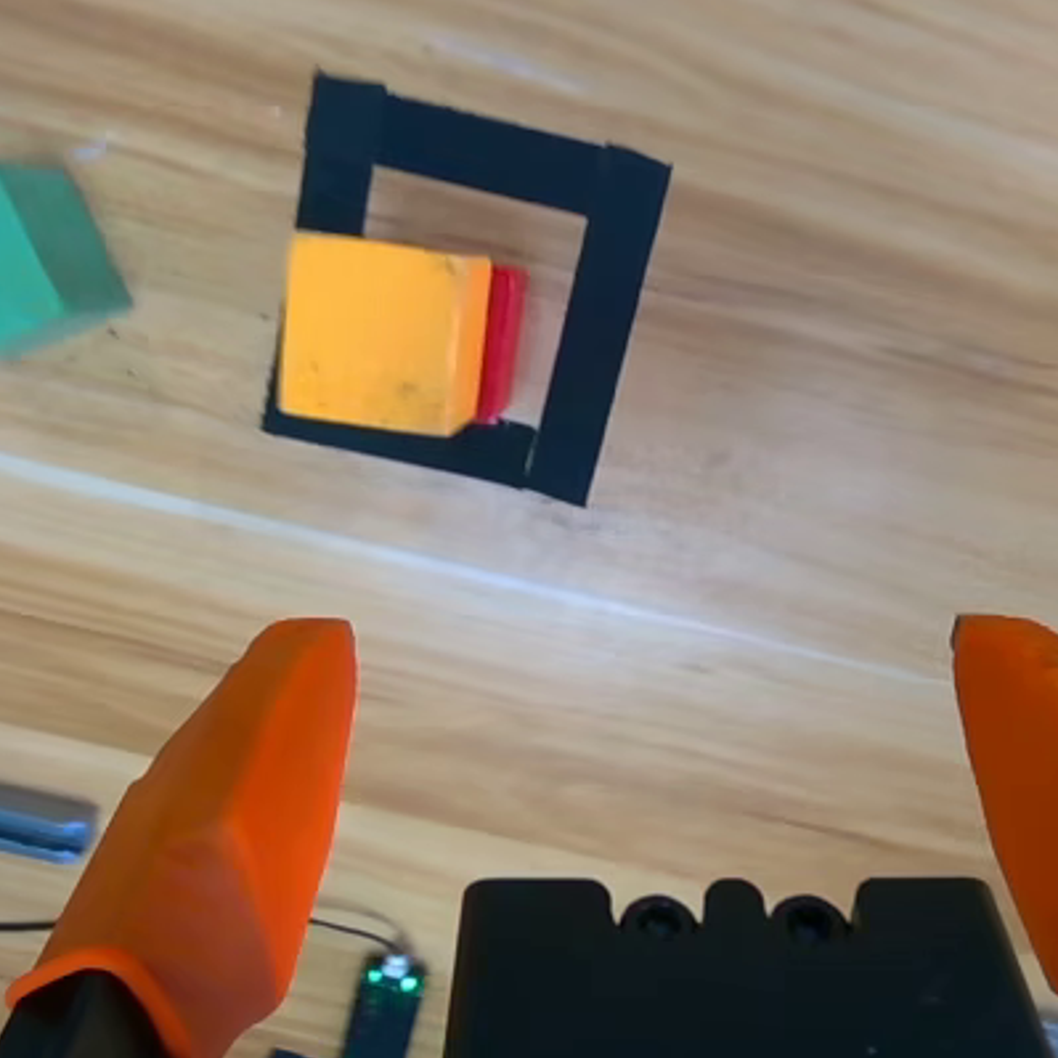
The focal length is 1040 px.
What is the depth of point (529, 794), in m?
0.352
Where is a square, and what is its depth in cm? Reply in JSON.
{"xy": [364, 128], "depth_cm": 29.1}
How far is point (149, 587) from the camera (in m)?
0.332
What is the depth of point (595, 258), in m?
0.301
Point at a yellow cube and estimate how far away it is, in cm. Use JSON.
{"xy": [383, 346], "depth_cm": 23.1}
